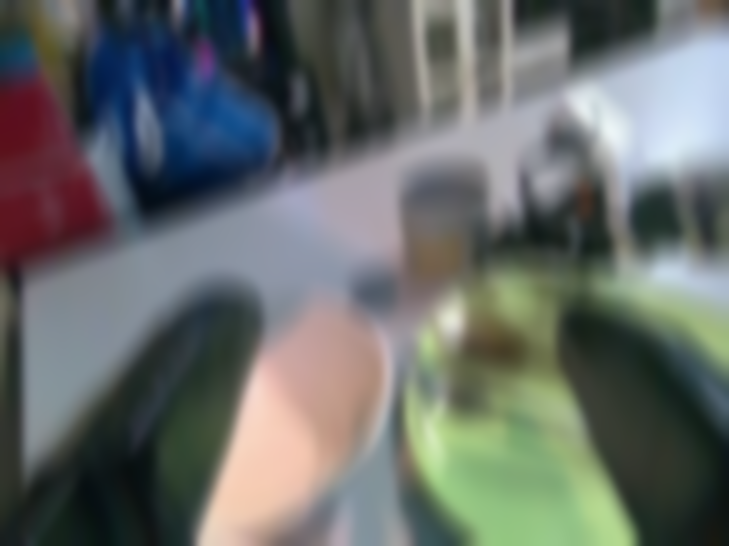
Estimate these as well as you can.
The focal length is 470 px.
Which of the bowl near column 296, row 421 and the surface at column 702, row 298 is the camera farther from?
the surface at column 702, row 298
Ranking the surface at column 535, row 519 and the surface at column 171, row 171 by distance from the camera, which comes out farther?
the surface at column 171, row 171
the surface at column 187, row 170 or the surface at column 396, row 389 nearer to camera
the surface at column 396, row 389
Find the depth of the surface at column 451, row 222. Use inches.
about 14.1 in
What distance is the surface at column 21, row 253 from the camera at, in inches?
about 23.7 in
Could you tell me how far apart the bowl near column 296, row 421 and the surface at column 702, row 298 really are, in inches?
about 11.7 in
